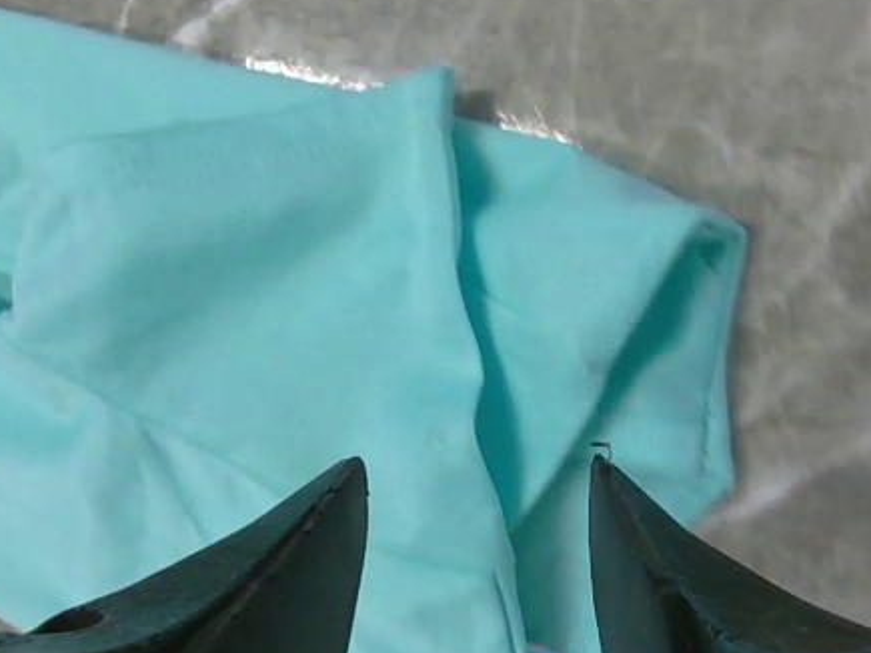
### Where does the teal cloth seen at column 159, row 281 sit, left or right, with respect to the gripper?
My answer: left.

### if the hand moves 0.2m straight ahead, does it still fall short of the teal cloth
no

